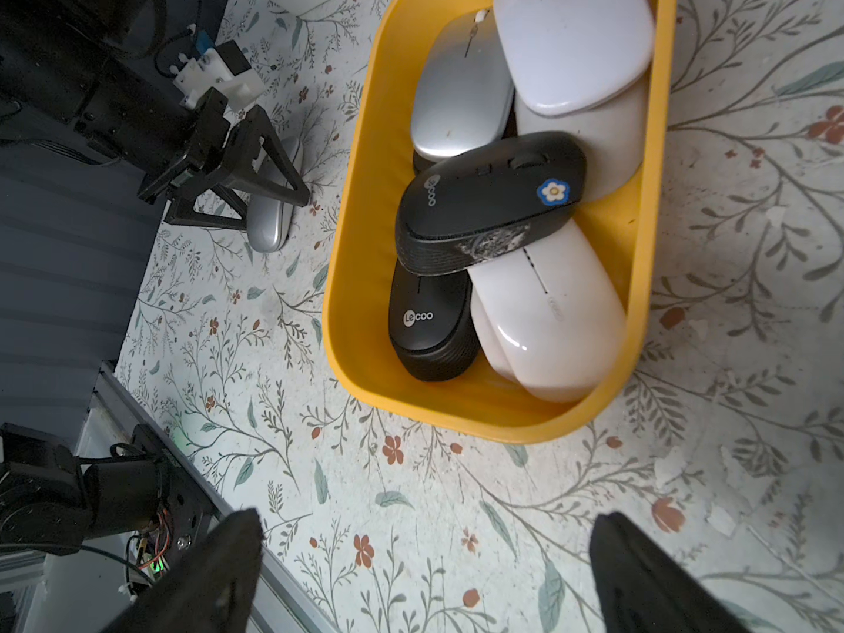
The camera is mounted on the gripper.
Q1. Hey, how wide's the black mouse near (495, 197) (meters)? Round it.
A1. It measures about 0.05 meters.

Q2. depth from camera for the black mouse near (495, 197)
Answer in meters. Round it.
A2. The camera is 0.17 meters from the black mouse near (495, 197).

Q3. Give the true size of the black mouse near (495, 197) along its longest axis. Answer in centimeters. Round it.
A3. I make the black mouse near (495, 197) about 9 centimeters.

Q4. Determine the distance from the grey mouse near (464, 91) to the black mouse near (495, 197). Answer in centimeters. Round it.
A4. Straight line: 8 centimeters.

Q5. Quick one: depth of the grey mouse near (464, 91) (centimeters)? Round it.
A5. Around 22 centimeters.

